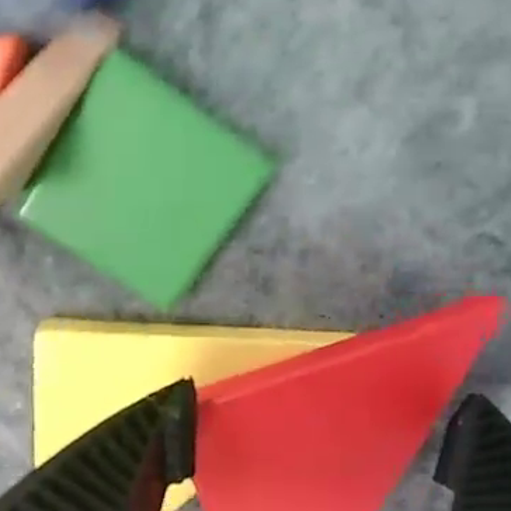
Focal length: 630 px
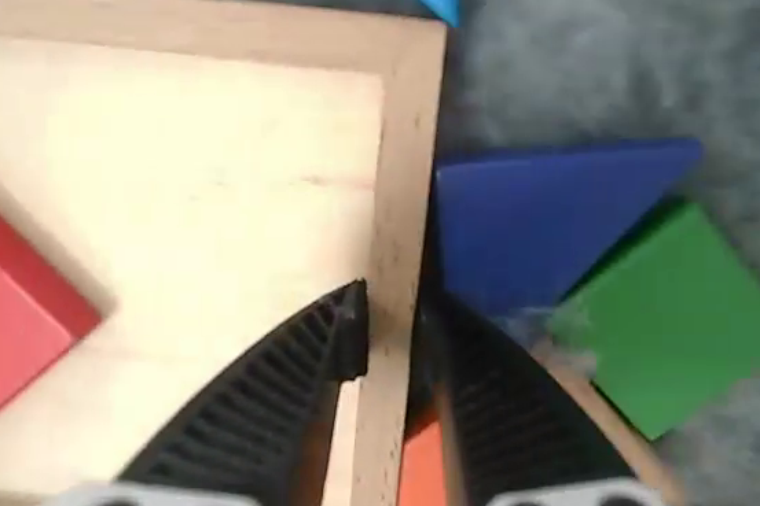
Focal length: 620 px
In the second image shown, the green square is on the right.
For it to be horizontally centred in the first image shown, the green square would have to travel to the right.
